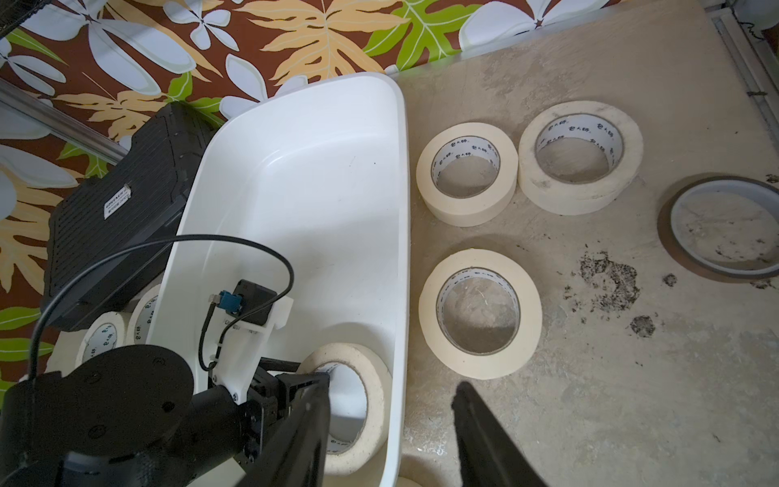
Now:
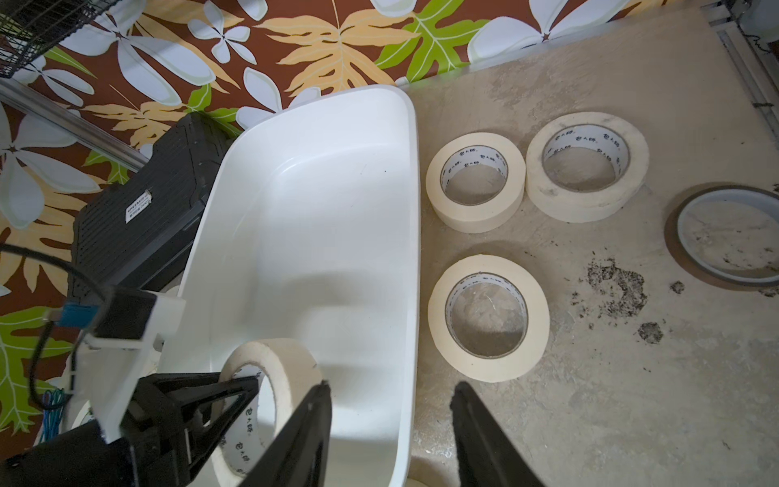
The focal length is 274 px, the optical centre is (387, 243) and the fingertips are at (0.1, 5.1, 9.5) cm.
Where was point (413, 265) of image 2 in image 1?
[402, 261]
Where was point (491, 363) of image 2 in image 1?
[483, 360]
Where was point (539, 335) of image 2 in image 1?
[532, 330]
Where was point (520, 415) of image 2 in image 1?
[512, 411]
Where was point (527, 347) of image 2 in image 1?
[520, 343]
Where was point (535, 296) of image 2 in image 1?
[528, 291]
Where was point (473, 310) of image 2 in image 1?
[464, 306]
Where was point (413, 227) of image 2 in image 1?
[403, 221]
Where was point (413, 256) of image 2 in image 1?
[402, 251]
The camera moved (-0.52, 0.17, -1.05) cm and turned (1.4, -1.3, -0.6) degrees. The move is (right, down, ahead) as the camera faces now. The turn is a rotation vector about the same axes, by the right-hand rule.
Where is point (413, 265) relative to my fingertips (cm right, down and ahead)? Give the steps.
In image 1: (402, 261)
Lens distortion: small
With the camera's turn undone = (402, 261) rotated by (-1.4, 1.3, 0.6) degrees = (408, 268)
Shift in x = 408 - 413 = -5 px, too small to triangulate
Depth by eye ≈ 26.2 cm
Right of the camera = (x - centre x) · depth / focal length = (413 - 387) · 26.2 / 274 = 2.5 cm
Down from the camera = (y - centre y) · depth / focal length = (265 - 243) · 26.2 / 274 = 2.1 cm
Offset = (right, down, depth) - fingertips = (2.5, 2.1, 26.2) - (0.1, 5.1, 9.5) = (2.4, -3.0, 16.7) cm
If I closed now, would that point be between the fingertips? no
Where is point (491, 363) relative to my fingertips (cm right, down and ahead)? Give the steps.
In image 1: (483, 360)
Lens distortion: small
With the camera's turn undone = (483, 360) rotated by (-1.4, 1.3, 0.6) degrees = (490, 370)
Shift in y = 370 - 363 = 7 px, too small to triangulate
Depth by eye ≈ 26.1 cm
Right of the camera ≈ 9.9 cm
Down from the camera ≈ 10.7 cm
Offset = (right, down, depth) - fingertips = (9.9, 10.7, 26.1) - (0.1, 5.1, 9.5) = (9.8, 5.6, 16.6) cm
If I closed now, would that point be between the fingertips? no
